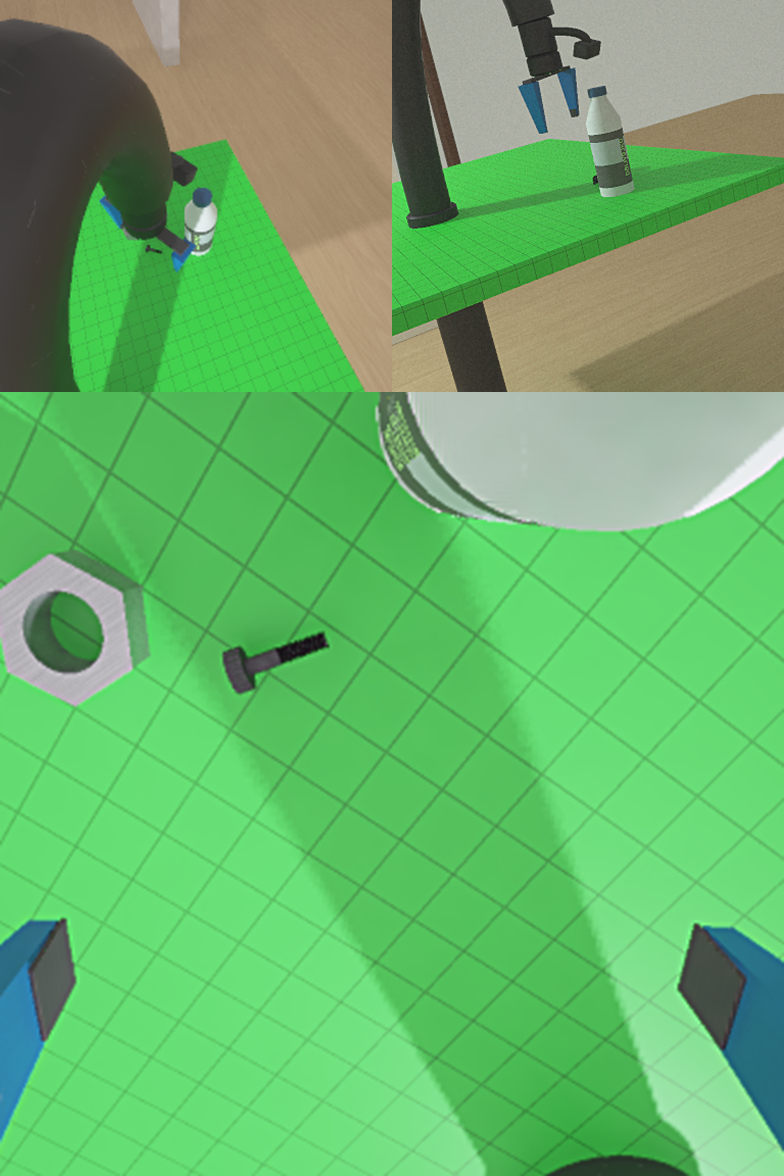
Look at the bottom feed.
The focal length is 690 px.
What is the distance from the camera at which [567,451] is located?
0.080 meters

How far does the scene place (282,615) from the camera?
21.5 cm

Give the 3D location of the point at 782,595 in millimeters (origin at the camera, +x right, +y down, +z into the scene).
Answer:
(115, -57, 223)

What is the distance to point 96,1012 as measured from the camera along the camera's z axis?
269 mm

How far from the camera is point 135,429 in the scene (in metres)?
0.193

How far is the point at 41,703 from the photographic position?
221 millimetres

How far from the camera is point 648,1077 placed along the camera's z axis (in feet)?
0.961

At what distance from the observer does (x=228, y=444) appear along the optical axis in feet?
0.645

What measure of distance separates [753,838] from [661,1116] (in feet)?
0.425

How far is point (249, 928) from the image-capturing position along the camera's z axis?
0.846ft

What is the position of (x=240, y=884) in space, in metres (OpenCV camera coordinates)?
(-0.058, 0.037, 0.251)

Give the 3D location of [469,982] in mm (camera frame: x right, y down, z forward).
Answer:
(28, 77, 272)

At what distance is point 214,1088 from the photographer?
0.287m

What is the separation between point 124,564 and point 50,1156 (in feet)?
0.874
